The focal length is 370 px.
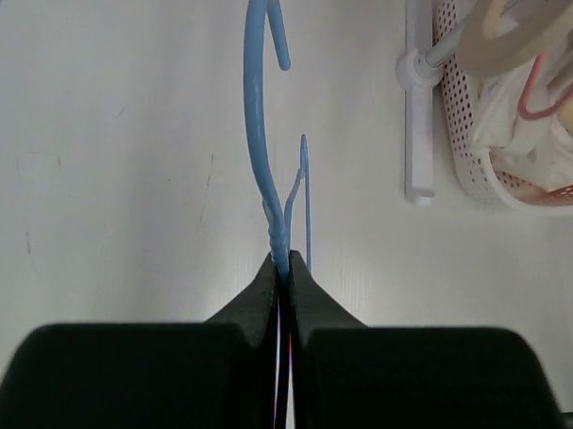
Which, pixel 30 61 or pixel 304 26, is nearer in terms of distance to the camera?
pixel 30 61

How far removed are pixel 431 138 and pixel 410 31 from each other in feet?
0.510

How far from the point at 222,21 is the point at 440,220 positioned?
0.385 meters

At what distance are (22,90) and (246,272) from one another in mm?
323

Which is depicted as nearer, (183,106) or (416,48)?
(183,106)

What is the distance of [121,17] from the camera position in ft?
1.436

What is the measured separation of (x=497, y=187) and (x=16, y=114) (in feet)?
1.798

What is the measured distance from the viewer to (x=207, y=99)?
449 millimetres

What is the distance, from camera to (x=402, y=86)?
0.502 metres

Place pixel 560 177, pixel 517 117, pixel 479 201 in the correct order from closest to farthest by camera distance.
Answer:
pixel 517 117
pixel 560 177
pixel 479 201

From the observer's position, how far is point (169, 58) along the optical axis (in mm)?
444

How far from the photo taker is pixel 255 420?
0.061 m

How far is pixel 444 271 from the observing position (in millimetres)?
489

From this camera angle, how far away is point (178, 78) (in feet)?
1.457

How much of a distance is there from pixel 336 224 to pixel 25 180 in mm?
357

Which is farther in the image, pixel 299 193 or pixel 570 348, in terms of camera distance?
pixel 570 348

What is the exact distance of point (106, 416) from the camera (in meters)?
0.030

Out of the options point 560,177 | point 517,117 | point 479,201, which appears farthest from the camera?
point 479,201

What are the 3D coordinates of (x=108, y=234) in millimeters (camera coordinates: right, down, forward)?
(-199, 22, 411)

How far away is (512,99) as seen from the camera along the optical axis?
37.6 centimetres

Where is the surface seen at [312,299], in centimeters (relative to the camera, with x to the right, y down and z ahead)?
(0.7, 2.2, 9.5)

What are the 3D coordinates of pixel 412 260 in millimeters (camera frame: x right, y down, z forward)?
(164, 60, 481)

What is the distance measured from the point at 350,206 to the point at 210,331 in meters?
0.446
